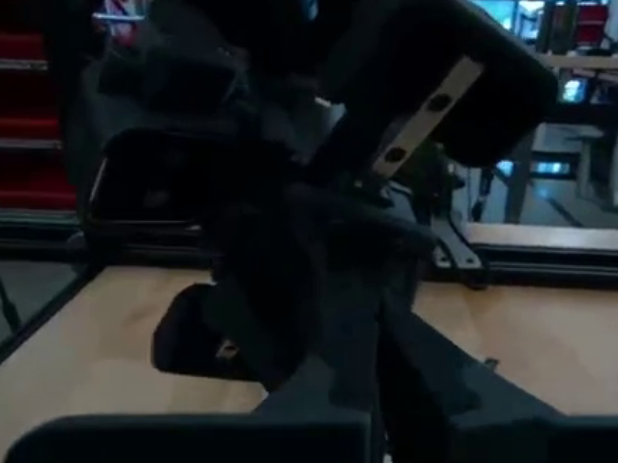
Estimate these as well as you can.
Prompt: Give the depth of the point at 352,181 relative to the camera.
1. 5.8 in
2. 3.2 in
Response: 1

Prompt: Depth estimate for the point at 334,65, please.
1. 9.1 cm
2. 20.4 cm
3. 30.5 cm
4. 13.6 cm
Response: 4

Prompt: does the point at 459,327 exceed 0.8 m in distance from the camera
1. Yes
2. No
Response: 2

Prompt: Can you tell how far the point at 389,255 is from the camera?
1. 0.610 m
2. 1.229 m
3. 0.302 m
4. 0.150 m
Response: 4

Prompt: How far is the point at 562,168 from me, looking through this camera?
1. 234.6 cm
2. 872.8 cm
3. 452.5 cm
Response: 1

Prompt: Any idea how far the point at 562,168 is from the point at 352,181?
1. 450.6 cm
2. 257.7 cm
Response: 2

